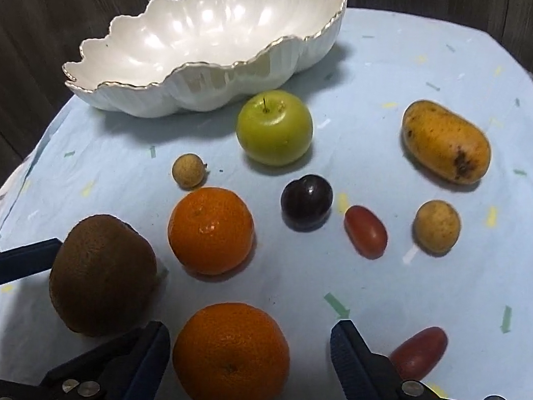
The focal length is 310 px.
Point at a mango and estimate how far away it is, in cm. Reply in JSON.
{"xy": [441, 139], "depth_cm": 15.0}
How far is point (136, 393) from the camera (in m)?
0.08
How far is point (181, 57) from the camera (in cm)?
31.9
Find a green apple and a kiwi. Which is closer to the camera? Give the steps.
Green apple: at (274, 126), depth ≈ 17.2 cm
Kiwi: at (104, 268), depth ≈ 13.4 cm
Comparison: 13.4 < 17.2
Closer to the camera: kiwi
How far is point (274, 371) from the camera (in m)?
0.11
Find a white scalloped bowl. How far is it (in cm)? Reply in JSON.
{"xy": [209, 47], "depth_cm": 31.8}
